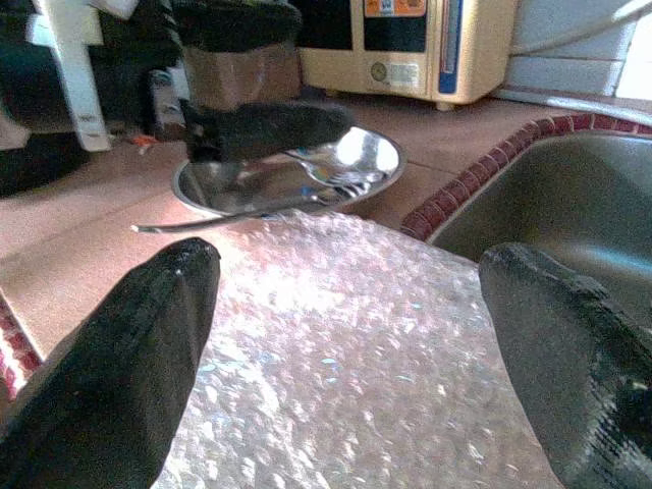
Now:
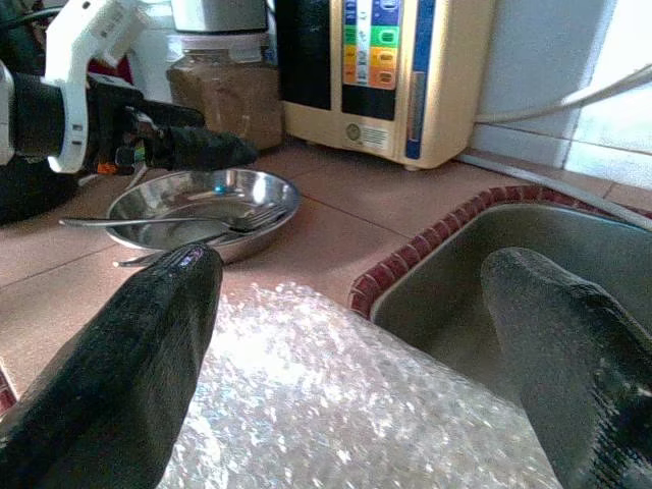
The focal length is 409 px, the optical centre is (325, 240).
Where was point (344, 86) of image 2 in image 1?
[367, 19]
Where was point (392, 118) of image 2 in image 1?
[423, 50]
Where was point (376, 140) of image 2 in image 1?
[405, 77]
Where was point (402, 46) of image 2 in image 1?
out of view
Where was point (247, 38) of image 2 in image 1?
out of view
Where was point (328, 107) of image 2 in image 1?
[349, 47]
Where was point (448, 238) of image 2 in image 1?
[497, 173]
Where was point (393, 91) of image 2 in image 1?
[423, 17]
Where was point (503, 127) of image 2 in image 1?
[543, 57]
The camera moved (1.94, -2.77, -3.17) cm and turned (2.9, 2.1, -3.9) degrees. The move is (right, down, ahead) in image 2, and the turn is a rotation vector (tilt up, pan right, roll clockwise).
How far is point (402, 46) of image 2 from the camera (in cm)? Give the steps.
Same point in image 1: out of view, so can't triangulate
Estimated depth ≈ 39.7 cm
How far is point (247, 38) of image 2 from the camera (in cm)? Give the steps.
Same point in image 1: out of view, so can't triangulate
Estimated depth ≈ 46.1 cm
